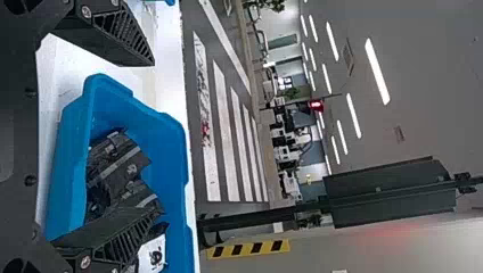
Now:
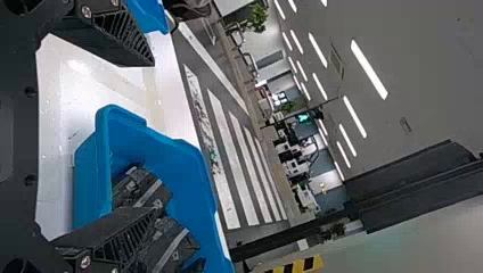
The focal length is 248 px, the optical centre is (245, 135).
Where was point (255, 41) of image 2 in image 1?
[272, 19]
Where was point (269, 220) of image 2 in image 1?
[250, 199]
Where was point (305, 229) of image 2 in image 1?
[282, 213]
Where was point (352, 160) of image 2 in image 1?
[342, 157]
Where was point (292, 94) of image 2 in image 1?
[298, 81]
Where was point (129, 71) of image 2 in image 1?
hidden
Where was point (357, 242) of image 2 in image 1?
[325, 234]
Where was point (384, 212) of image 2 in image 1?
[355, 211]
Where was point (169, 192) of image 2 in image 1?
[147, 159]
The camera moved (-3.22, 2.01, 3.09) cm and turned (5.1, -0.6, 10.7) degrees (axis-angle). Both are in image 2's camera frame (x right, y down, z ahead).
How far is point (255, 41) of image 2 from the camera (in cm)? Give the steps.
In image 1: (272, 19)
Lens distortion: small
Without the rotation = (272, 19) rotated by (-5.1, 0.6, -10.7) degrees = (254, 42)
Shift in x = 254 - 255 = -1 px, too small to triangulate
Depth ≈ 721.8 cm
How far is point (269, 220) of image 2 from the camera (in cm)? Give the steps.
In image 1: (250, 199)
Lens distortion: small
Without the rotation = (250, 199) rotated by (-5.1, 0.6, -10.7) degrees = (267, 221)
Shift in x = 267 - 269 = -2 px, too small to triangulate
Depth ≈ 443.9 cm
